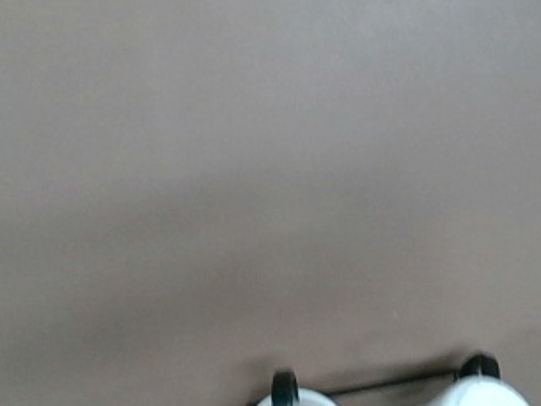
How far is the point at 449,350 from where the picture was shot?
0.65m

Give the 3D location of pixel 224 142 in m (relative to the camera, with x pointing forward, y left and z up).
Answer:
(0.620, 0.041, 0.055)

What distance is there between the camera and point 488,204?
2.023ft

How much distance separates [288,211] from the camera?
629mm

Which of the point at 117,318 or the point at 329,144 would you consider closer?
the point at 329,144

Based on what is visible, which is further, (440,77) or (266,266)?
(266,266)

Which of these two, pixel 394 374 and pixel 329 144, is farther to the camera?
pixel 394 374

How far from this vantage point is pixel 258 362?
0.66m

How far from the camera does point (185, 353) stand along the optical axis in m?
0.66

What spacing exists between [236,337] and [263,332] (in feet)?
0.09

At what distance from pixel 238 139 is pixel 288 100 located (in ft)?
0.19

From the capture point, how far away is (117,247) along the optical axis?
64.5cm

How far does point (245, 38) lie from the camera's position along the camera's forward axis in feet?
1.97

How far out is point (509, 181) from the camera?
61.1cm

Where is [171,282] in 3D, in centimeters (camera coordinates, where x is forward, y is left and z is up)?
(65.0, 9.2, -7.4)

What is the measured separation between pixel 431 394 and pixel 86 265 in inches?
13.77

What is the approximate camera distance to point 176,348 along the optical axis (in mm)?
662

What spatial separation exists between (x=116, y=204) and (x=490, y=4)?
1.241 feet

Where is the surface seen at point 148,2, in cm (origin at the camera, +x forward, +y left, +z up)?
(59.8, 10.6, 17.5)

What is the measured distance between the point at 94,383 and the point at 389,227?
321 mm

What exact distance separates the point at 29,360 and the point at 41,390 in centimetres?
3.3
